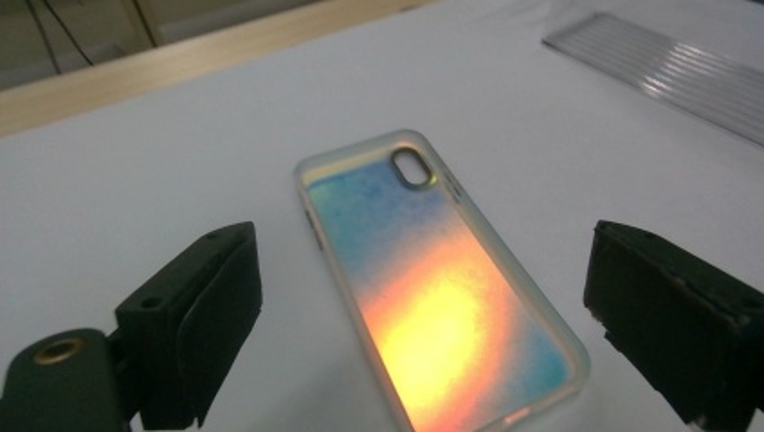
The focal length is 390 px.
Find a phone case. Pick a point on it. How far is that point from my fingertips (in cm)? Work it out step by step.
Where the fingertips would meet: pixel (418, 238), depth ≈ 11.2 cm
Phone case: pixel (433, 278), depth ≈ 17.0 cm
Ahead = object depth - fingertip depth = 17.0 - 11.2 = 5.8 cm
Right of the fingertips ≈ 1.2 cm
Down from the fingertips ≈ 2.1 cm
Total distance = sqrt(ahead^2 + right^2 + down^2) = sqrt(5.8^2 + 1.2^2 + 2.1^2) = 6.3 cm
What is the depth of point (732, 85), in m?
0.269
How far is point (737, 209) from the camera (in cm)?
19.9
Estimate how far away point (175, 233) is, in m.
0.182
